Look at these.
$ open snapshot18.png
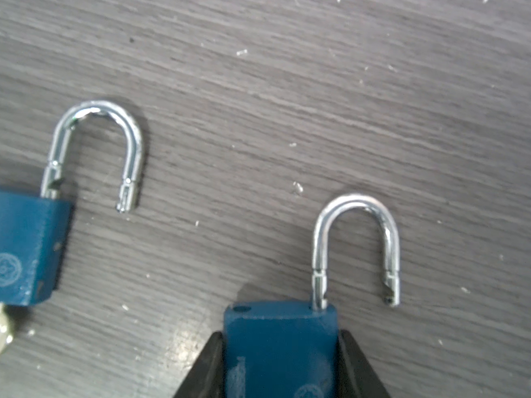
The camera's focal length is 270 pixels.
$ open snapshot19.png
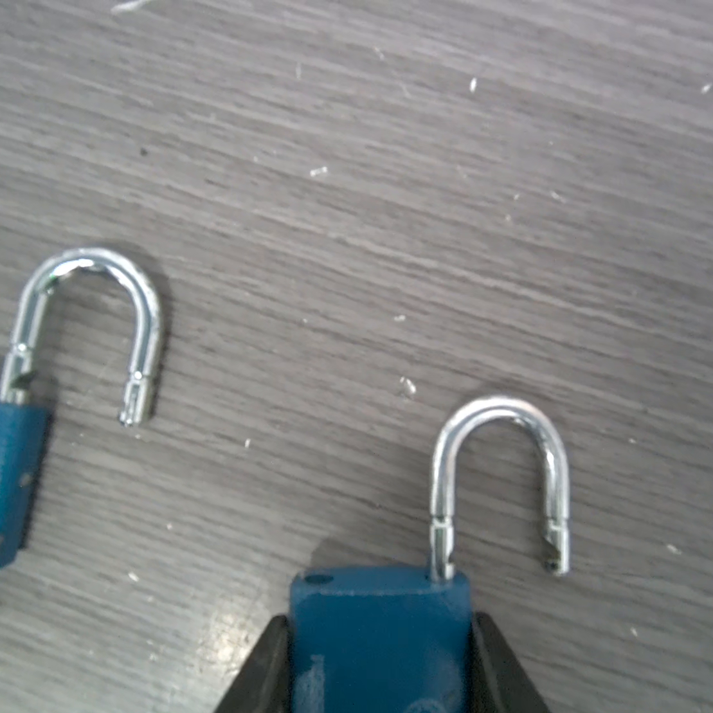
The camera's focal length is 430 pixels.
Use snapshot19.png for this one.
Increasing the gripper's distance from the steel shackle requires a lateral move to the left.
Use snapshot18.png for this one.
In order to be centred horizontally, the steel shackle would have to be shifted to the left.
